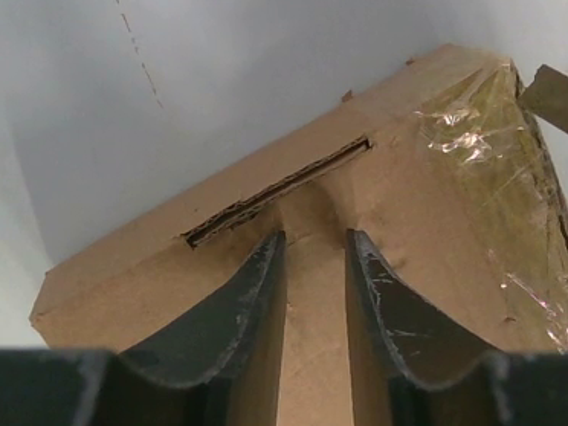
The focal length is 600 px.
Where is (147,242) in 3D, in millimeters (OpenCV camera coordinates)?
(-33, 7, 150)

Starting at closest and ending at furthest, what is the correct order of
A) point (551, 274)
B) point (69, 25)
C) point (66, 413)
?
point (66, 413), point (69, 25), point (551, 274)

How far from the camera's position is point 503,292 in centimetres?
16.8

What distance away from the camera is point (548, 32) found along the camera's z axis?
181 millimetres

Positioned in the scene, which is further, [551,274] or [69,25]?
[551,274]

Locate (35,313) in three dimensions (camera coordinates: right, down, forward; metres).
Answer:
(-0.057, 0.023, 0.143)

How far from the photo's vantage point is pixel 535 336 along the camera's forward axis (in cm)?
17.7

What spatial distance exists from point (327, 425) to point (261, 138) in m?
0.08

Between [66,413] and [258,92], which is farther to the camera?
[258,92]

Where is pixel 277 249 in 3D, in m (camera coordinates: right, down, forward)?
(-0.001, 0.008, 0.131)

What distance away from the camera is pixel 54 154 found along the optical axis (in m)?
0.16

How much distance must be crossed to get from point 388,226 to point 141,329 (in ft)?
0.21

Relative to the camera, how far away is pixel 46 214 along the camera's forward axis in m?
0.17

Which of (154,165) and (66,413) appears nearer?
(66,413)

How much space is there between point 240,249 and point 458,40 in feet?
0.30

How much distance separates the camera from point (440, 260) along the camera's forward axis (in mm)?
160

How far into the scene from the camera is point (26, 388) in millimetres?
35

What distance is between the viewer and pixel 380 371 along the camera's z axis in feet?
0.23

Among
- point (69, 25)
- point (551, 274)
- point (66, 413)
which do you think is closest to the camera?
point (66, 413)

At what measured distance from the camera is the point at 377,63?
171 mm

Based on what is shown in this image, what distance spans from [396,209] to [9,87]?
10.2cm

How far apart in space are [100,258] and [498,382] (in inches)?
5.33

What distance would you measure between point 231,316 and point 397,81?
0.10 m
